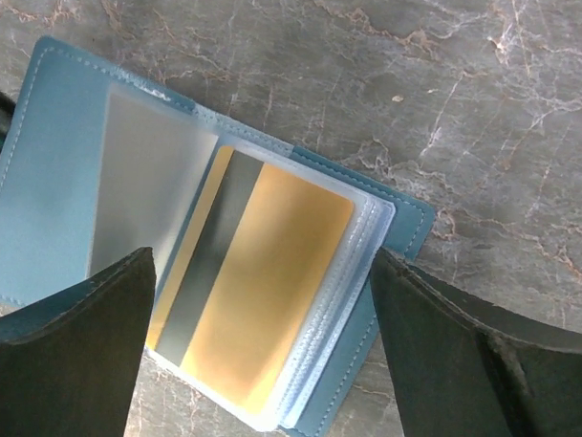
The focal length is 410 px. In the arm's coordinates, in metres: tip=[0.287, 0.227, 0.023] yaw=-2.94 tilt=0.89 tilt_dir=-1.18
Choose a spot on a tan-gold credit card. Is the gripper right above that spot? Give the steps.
Tan-gold credit card: pixel (267, 226)
Spot straight below the gripper: (261, 255)
Error right in the image: about 0.002 m
Error up in the image: about 0.011 m
Image right, in the arm's axes = (cos(yaw), sin(yaw)) = (cos(-2.94), sin(-2.94)) = (-0.980, -0.200)
Image up, in the arm's axes = (-sin(yaw), cos(yaw)) = (0.200, -0.980)
Move = error right * image right + error up * image up = 0.002 * (-0.980, -0.200) + 0.011 * (0.200, -0.980) = (0.000, -0.011) m
New position = tip + move = (0.287, 0.227) + (0.000, -0.011) = (0.287, 0.216) m
Length of the move = sqrt(0.000^2 + (-0.011)^2) = 0.011 m
Lined up (within 0.02 m)? 0.011 < 0.02, so yes
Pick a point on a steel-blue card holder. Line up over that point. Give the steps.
Steel-blue card holder: pixel (28, 260)
Spot straight below the gripper: (261, 255)
Error right in the image: about -0.088 m
Error up in the image: about -0.003 m
Image right, in the arm's axes = (cos(yaw), sin(yaw)) = (cos(-2.94), sin(-2.94)) = (-0.980, -0.200)
Image up, in the arm's axes = (-sin(yaw), cos(yaw)) = (0.200, -0.980)
Move = error right * image right + error up * image up = -0.088 * (-0.980, -0.200) + (-0.003) * (0.200, -0.980) = (0.086, 0.021) m
New position = tip + move = (0.287, 0.227) + (0.086, 0.021) = (0.373, 0.248) m
Length of the move = sqrt(0.086^2 + 0.021^2) = 0.089 m
Lined up already (within 0.02 m)? 0.089 >= 0.02, so no
